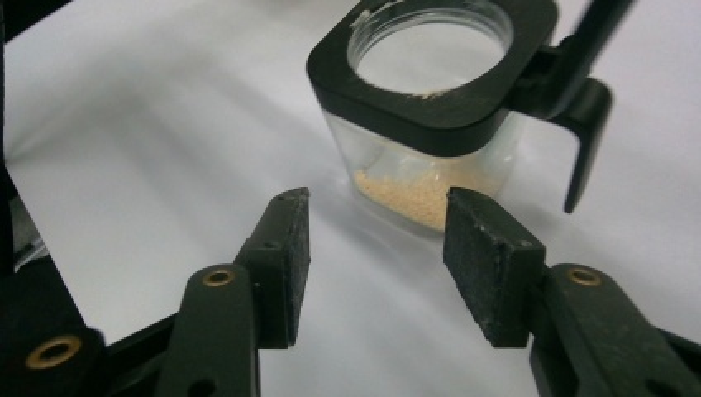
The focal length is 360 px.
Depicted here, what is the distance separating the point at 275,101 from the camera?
255 mm

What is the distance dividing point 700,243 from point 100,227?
0.32 meters

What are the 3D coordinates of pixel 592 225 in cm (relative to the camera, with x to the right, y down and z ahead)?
(10.9, 1.2, 16.0)

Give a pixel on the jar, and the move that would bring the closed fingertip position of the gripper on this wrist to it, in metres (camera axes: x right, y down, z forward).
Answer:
(430, 106), offset (0.016, -0.034, -0.003)

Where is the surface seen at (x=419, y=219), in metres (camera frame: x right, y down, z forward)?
(0.035, 0.011, 0.180)

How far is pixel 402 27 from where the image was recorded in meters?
0.15

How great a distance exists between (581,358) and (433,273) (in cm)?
11.3

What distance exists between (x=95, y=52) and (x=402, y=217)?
14.03 inches

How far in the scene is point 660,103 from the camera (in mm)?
183

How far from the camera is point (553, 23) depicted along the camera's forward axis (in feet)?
0.38

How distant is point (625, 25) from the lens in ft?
0.70

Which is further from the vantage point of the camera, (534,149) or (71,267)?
(71,267)

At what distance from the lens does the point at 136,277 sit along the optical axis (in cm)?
20.8

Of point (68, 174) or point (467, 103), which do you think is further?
point (68, 174)

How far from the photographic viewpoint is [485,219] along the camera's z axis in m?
0.08

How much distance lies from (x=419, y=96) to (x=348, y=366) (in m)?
0.12

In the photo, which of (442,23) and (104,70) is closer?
(442,23)

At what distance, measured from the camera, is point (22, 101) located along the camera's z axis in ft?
1.10
